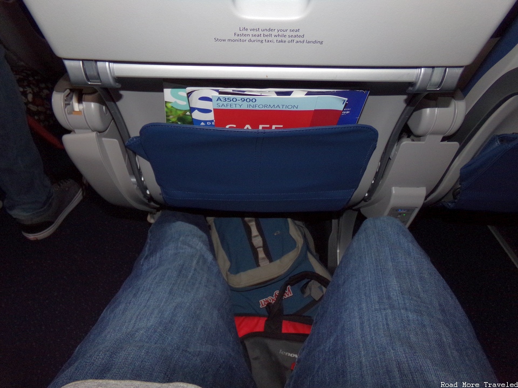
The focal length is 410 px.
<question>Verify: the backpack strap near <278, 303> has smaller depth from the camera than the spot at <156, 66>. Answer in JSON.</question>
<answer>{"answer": false}</answer>
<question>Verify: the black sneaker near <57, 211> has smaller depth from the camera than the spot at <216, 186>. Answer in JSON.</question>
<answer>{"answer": false}</answer>
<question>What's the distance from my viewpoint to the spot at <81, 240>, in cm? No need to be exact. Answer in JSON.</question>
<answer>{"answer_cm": 108}</answer>
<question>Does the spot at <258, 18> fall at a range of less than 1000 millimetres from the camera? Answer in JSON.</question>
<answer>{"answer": true}</answer>
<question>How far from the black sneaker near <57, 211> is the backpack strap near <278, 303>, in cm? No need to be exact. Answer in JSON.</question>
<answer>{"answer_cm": 66}</answer>
